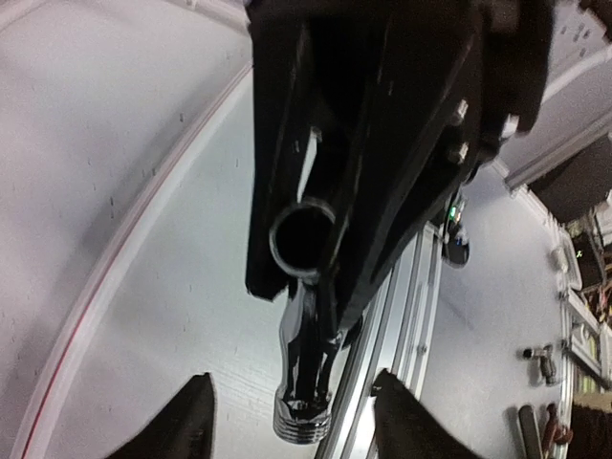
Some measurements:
Operator: Assess if the point at (498, 364) is at a larger distance from the camera than the silver faucet at (304, 397). (yes/no)
Robot: yes
Operator: For this photo, is the point at (389, 67) or the point at (56, 166) closer to the camera?
Robot: the point at (389, 67)
Operator: What's nearer the camera in this picture, the point at (495, 325) or the point at (295, 344)?
Robot: the point at (295, 344)
Operator: What's the 3D distance the silver faucet at (304, 397) to the point at (245, 388) (millimeters)?
Robot: approx. 197 mm
